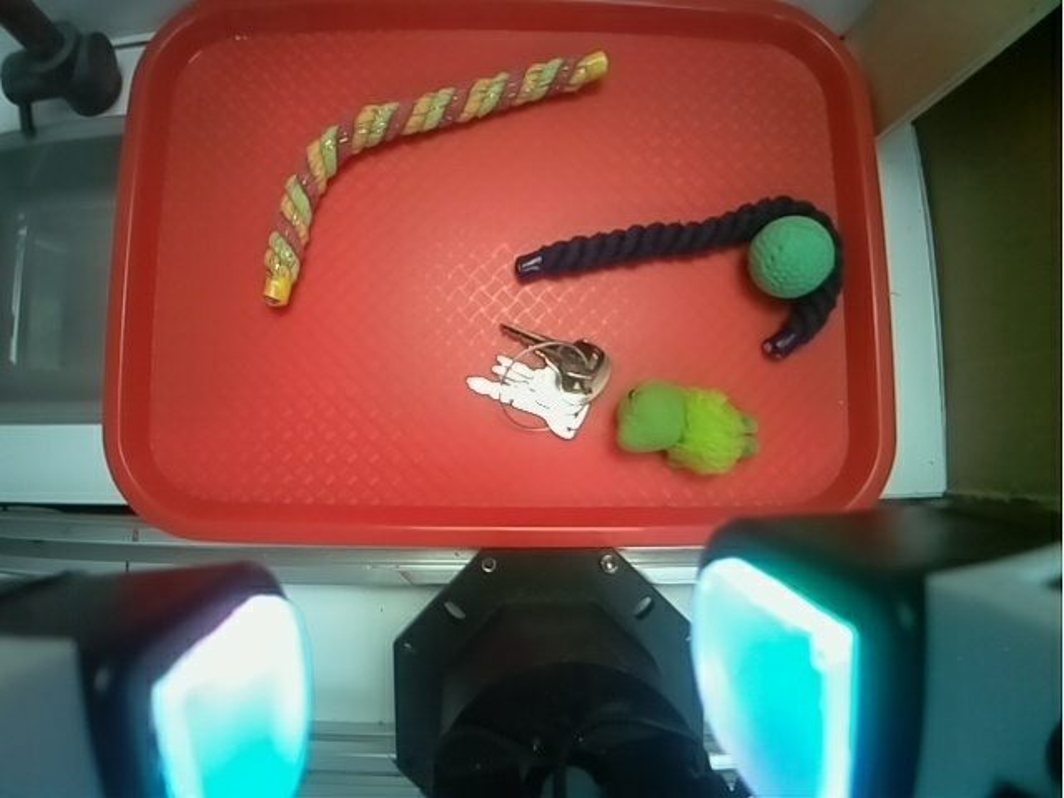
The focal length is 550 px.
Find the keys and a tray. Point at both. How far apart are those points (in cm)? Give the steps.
Keys: pixel (546, 386), depth ≈ 28.0 cm
Tray: pixel (148, 333), depth ≈ 28.2 cm
Gap in the image plane ≈ 21.2 cm
Depth gap = 28.2 − 28.0 = 0.2 cm
Distance = √(gap in the image plane² + depth gap²) = √(21.2² + 0.2²) = 21.2 cm
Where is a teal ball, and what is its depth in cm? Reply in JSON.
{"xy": [790, 256], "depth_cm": 25.3}
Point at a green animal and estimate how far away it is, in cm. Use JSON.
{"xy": [685, 428], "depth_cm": 25.7}
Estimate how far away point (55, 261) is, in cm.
28.8
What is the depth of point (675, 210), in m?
0.289
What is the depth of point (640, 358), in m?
0.284
